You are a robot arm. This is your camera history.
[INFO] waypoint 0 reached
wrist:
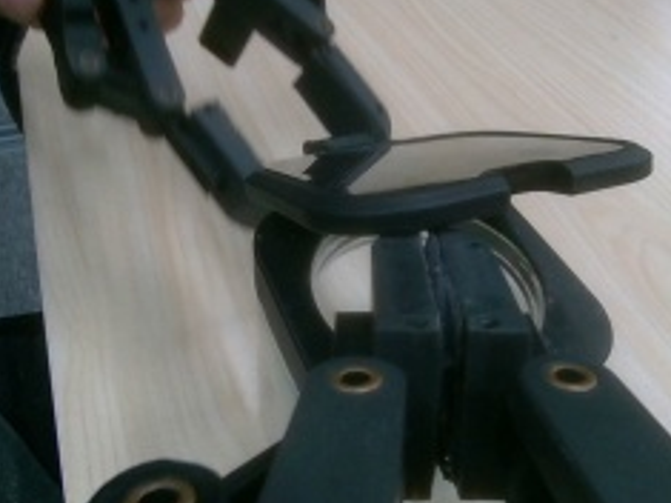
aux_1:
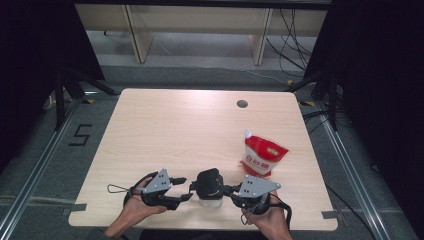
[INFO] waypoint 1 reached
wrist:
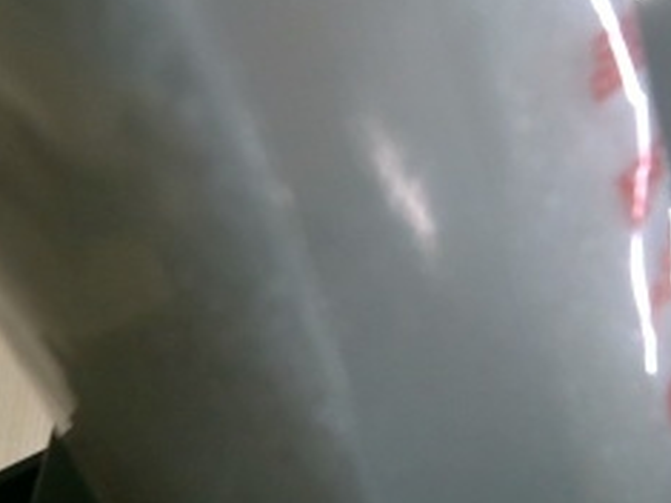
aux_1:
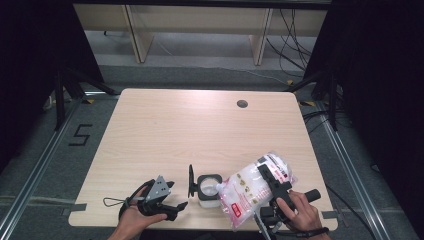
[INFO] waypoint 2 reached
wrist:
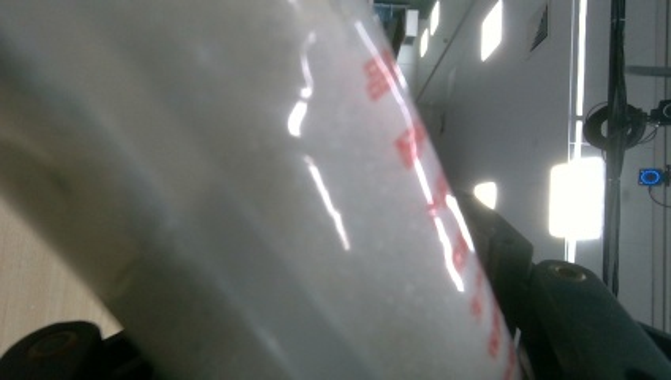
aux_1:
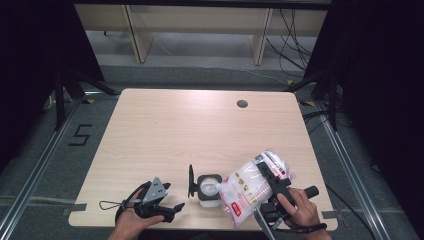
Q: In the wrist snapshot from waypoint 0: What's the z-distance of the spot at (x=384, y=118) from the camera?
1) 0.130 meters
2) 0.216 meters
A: 2)
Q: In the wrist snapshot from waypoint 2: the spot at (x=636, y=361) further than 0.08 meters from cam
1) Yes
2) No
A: 2)
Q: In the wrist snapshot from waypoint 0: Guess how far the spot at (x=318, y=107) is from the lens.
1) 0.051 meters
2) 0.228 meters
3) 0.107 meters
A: 2)
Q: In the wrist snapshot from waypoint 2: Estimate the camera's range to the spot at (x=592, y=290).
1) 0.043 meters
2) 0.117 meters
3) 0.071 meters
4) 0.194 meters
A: 3)
